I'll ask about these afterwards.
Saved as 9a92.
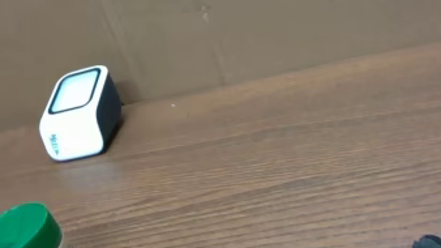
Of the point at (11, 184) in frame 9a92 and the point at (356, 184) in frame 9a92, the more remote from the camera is the point at (11, 184) in frame 9a92.
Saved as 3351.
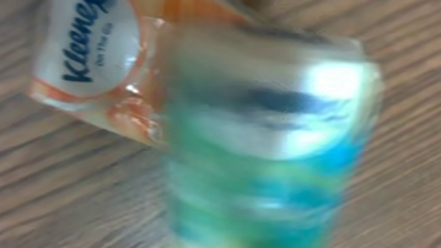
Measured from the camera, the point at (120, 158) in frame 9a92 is 552 mm away.
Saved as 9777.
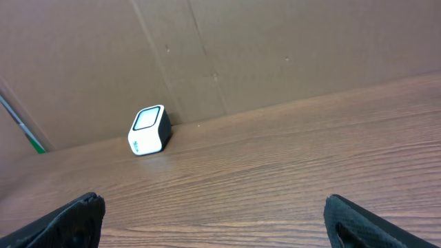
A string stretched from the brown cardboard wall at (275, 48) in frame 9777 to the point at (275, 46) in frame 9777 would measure 5 mm.
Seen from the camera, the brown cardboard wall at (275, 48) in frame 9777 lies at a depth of 546 mm.
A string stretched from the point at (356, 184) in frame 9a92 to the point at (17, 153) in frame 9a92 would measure 532 mm.
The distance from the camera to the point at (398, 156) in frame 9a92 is 392 mm.
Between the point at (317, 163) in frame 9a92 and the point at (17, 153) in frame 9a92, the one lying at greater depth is the point at (17, 153) in frame 9a92.
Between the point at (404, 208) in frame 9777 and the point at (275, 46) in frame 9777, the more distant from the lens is the point at (275, 46) in frame 9777.
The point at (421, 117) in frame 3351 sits 170 mm from the camera.
